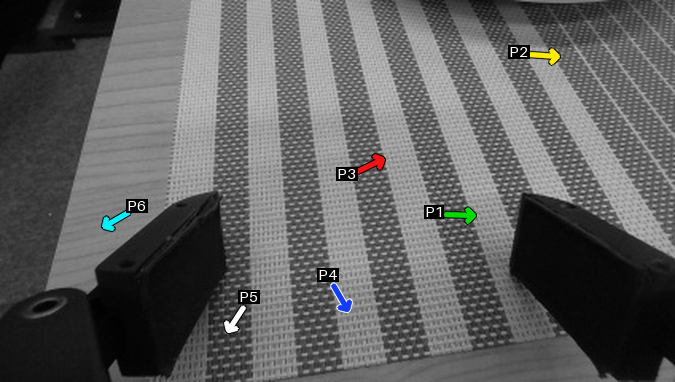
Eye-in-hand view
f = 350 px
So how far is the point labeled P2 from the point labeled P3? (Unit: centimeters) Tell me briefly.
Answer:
9.1 centimeters or so.
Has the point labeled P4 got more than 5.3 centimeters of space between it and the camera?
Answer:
Yes.
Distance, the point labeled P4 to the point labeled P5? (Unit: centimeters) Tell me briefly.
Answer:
approx 3.2 centimeters
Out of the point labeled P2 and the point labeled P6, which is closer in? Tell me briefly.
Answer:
the point labeled P6
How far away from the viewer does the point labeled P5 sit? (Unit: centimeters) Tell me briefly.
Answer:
Its depth is about 9.1 centimeters.
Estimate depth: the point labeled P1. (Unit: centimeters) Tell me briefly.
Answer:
10.7 centimeters or so.
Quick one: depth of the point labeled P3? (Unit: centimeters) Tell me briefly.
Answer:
It's roughly 11.7 centimeters from the lens.
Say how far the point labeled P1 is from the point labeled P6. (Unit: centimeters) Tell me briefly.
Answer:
I'd say 11.4 centimeters.
